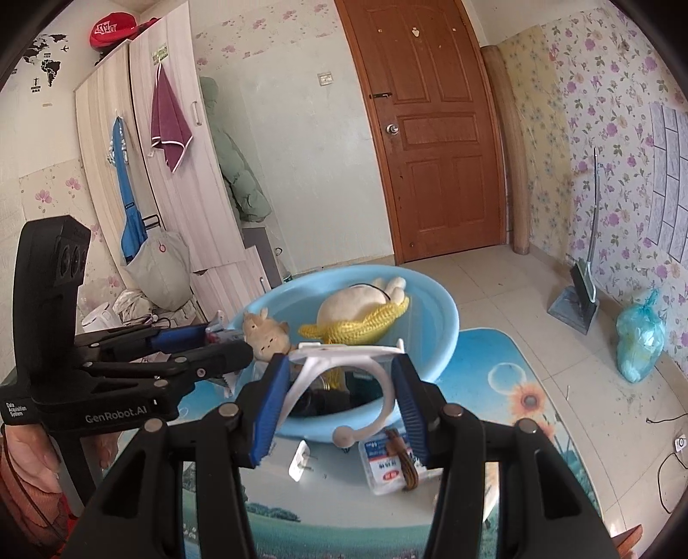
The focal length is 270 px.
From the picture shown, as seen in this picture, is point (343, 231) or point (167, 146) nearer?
point (167, 146)

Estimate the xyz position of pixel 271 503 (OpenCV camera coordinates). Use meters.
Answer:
(-0.063, 0.196, 0.178)

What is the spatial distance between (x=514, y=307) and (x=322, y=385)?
1275mm

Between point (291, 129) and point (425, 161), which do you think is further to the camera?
point (425, 161)

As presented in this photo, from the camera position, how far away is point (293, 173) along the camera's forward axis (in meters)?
1.46

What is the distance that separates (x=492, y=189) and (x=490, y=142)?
0.33 meters

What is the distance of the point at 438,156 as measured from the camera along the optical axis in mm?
1408

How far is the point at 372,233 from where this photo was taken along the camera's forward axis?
1.66m

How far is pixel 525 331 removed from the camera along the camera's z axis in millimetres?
951

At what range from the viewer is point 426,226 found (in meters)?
1.64

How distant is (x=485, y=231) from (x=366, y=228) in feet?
2.84

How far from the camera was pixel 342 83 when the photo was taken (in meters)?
1.19

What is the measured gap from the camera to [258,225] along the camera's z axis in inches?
57.15

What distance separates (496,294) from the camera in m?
1.23

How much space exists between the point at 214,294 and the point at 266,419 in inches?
44.05

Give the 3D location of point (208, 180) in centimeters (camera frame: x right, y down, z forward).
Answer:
(-46.3, -38.4, 78.6)

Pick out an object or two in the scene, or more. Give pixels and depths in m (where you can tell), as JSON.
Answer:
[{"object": "light blue basin", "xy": [434, 326], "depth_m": 0.241}, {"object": "blue floor mat", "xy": [508, 369], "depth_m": 0.254}, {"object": "brown strap", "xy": [408, 469], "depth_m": 0.164}, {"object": "table", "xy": [326, 529]}, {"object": "beige plush animal", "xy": [267, 336], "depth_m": 0.272}, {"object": "yellow knitted band", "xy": [358, 329]}]
